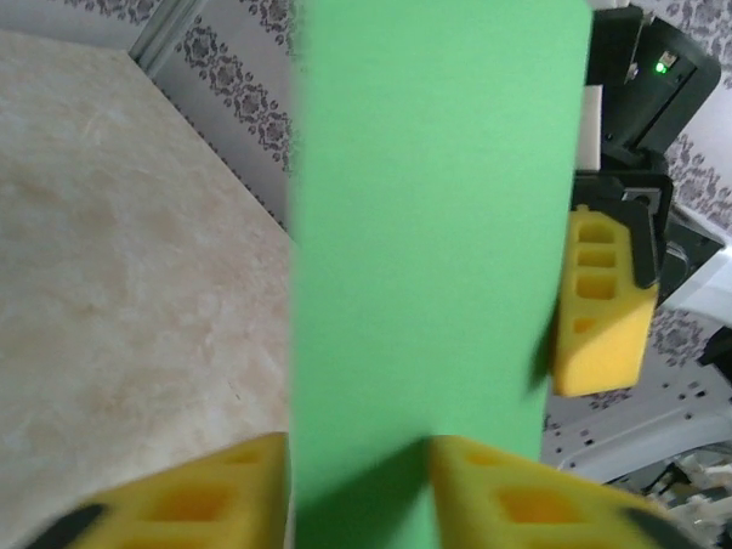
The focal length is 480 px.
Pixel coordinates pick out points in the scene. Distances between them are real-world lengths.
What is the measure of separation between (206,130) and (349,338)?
31.78 inches

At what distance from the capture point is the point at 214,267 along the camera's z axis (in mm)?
557

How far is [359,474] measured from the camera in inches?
3.55

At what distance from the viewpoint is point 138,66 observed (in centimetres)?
77.9

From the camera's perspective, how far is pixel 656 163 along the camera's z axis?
247 millimetres

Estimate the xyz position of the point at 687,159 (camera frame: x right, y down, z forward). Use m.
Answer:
(0.395, -0.141, 0.589)

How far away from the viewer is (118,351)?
0.390 metres

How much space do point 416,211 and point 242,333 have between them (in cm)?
46.0

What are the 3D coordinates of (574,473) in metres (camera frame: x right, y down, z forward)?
(0.198, 0.188, 0.449)

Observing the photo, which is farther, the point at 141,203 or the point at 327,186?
the point at 141,203

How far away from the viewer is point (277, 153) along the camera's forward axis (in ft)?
2.584

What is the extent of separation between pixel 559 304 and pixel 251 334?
1.436ft

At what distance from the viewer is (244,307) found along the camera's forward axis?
1.812 ft

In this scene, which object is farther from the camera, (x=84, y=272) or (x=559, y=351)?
(x=84, y=272)

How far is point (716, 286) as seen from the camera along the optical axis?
0.984 ft

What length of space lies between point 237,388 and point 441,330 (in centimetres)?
40.2

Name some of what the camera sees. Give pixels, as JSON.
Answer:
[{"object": "sheet", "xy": [427, 231]}]

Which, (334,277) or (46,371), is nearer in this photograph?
(334,277)
